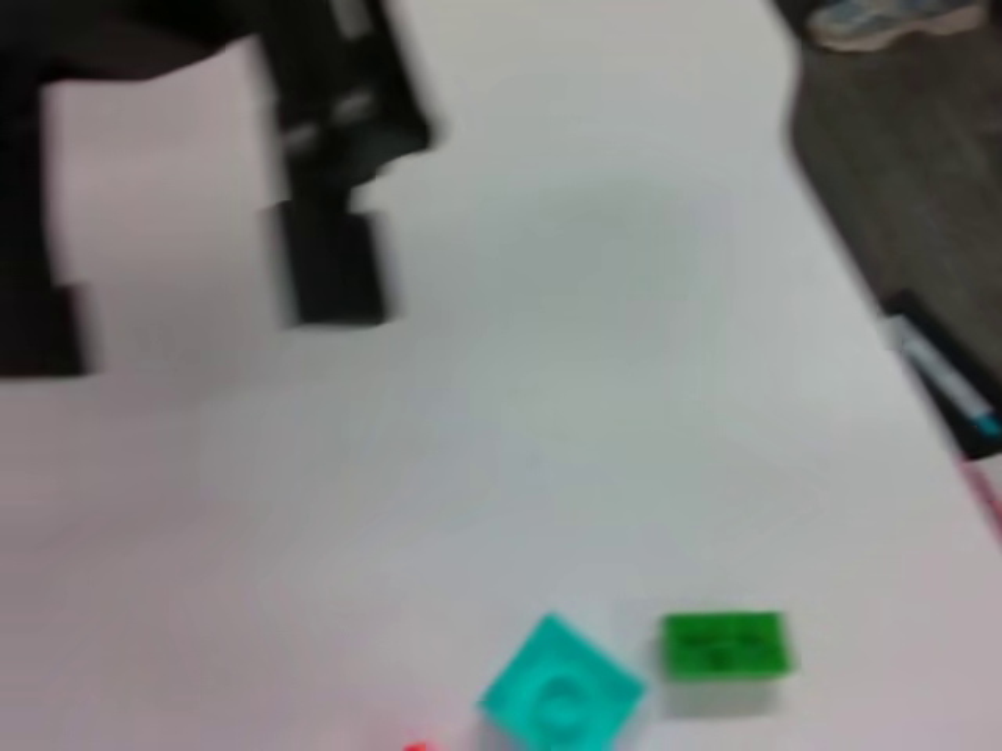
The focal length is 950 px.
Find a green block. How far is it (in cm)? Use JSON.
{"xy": [720, 646], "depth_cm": 24.8}
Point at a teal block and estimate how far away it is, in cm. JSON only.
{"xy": [559, 697], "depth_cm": 24.6}
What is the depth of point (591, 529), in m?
0.274
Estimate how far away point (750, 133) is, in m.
0.340
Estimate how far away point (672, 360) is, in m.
0.299
